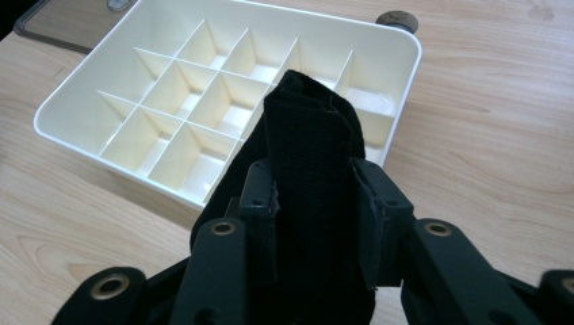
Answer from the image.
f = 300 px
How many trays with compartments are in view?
There is one tray with compartments.

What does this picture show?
A black gripper holds a piece of dark fabric in front of a white divided tray on a light wood-grain surface.

Which is farther out, the black cloth near [307, 168] or the white tray near [87, 107]?
white tray

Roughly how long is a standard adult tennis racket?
A standard adult tennis racket is about 27 inches, or 69 centimetres, long.

What's the z-distance of point [192, 44] from the camera, in cm? Number only.
32.5

I want to know how far the black cloth near [307, 168] is from point [79, 179]. (Unit: cm) Number only.
32.5

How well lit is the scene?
Brightly and fairly evenly lit

